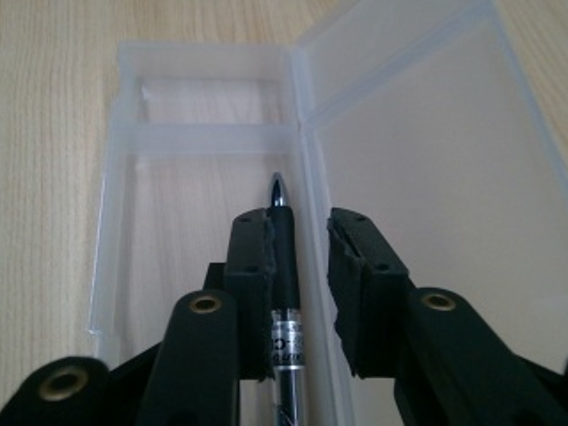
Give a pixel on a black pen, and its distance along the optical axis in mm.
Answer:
(283,242), 132 mm

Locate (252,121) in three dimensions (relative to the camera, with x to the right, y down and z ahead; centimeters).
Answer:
(-1.4, -4.1, 17.2)

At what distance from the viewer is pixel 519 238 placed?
16.9 cm

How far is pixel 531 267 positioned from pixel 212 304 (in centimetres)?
15.0

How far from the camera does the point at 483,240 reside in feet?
0.544

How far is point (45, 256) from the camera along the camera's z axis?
0.443 feet

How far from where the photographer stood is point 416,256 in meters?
0.158

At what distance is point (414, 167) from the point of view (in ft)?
0.575

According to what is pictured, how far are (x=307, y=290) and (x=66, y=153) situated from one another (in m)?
0.111

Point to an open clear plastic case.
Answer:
(123,178)

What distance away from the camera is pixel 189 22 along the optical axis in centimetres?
19.0

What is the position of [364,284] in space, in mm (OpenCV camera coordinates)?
(15, 14, 74)

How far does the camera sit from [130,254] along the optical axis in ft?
0.460

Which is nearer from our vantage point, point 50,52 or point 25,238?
point 25,238

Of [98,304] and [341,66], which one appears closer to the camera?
[98,304]

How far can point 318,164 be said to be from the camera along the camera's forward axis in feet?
0.552

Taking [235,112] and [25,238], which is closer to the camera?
[25,238]

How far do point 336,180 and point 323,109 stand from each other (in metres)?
0.037

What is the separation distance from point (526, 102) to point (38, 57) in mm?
238
